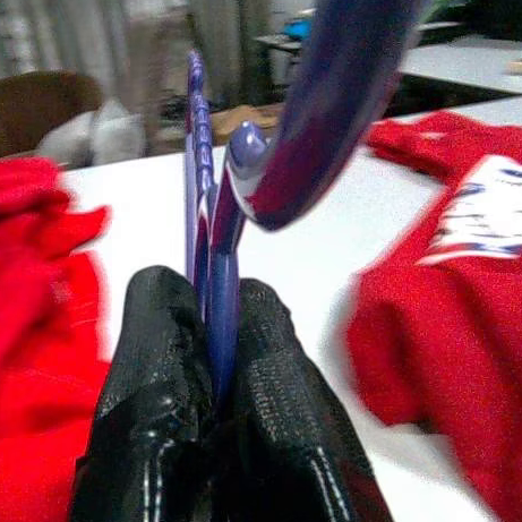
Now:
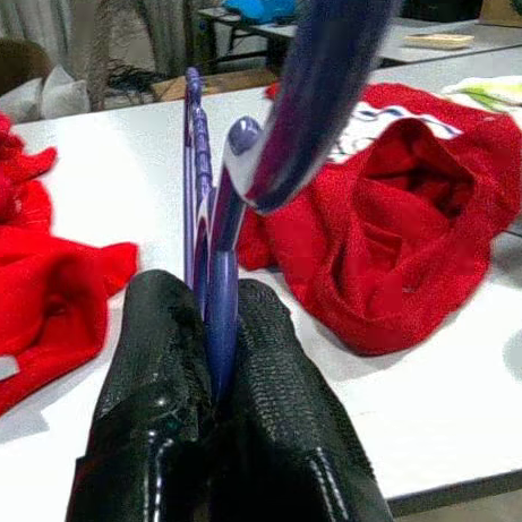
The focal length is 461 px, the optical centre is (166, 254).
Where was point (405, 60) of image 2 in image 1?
[515, 91]
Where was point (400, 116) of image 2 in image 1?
out of view
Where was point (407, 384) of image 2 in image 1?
out of view
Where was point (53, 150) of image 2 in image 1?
[105, 208]
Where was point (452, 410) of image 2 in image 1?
out of view
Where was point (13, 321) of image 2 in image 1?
out of view
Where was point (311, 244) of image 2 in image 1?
[486, 403]
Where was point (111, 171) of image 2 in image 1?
[173, 239]
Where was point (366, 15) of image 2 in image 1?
on the gripper
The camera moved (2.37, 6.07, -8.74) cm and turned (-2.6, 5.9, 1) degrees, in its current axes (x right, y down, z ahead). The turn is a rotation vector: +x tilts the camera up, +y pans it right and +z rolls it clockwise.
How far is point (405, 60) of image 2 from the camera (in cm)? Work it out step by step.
Match in image 1: (515, 91)
Lens distortion: small
Without the rotation = (515, 91) rotated by (2.6, -5.9, -1) degrees = (448, 74)
Parallax in x = 448 - 405 = 43 px
Pixels from centre = 448 - 166 = 282 px
Depth = (focal length * move right - pixels from centre * move ahead) / parallax = (461 * 2.37 - 282 * (-8.74)) / 43 = (1092.57 - (-2464.68)) / 43 = 3557.25 / 43 = 82.7 cm
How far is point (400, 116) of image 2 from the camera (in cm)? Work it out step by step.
Match in image 1: out of view, so can't triangulate
Depth: about 44.8 cm
